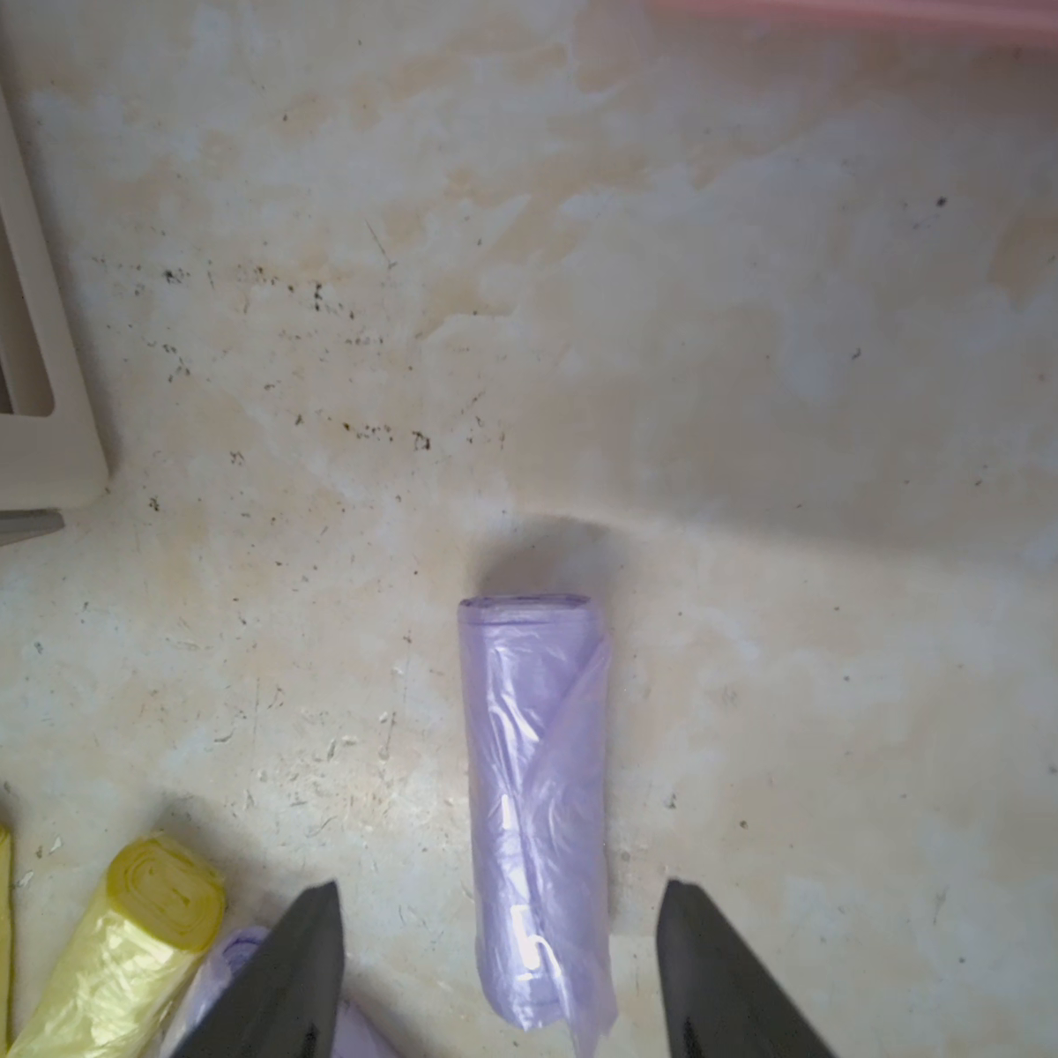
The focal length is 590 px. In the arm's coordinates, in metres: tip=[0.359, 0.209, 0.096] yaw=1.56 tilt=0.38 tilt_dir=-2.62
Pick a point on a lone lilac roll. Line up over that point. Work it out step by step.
Lone lilac roll: at (535, 805)
Going straight down, the gripper lands at: (549, 758)
Offset right in the image ≈ -0.003 m
Offset up in the image ≈ -0.011 m
Image right, in the arm's axes = (cos(yaw), sin(yaw)) = (cos(1.56), sin(1.56)) = (0.011, 1.000)
Image up, in the arm's axes = (-sin(yaw), cos(yaw)) = (-1.000, 0.011)
Move = offset right × image right + offset up × image up = -0.003 × (0.011, 1.000) + (-0.011) × (-1.000, 0.011) = (0.011, -0.003) m
Goal = tip + move = (0.359, 0.209) + (0.011, -0.003) = (0.370, 0.206) m
Distance to move = √(0.011² + (-0.003)²) = 0.011 m
Lined up before the move (within 0.02 m)? 0.011 < 0.02, so yes
